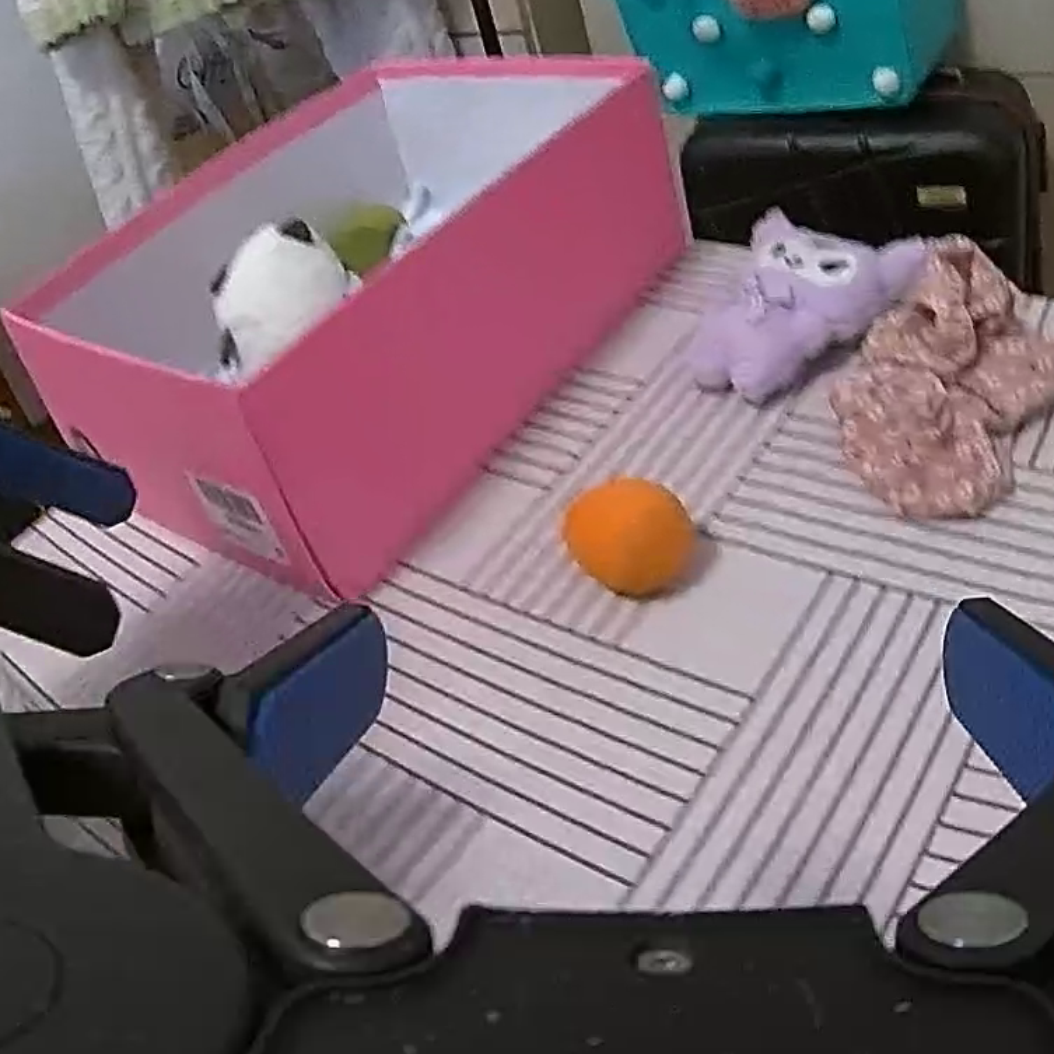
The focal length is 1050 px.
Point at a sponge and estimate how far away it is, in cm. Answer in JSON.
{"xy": [627, 535], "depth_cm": 35.4}
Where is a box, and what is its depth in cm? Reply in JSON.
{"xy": [422, 394], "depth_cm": 40.4}
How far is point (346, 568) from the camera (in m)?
0.383
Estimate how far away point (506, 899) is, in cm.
27.8
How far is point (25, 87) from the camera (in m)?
1.524
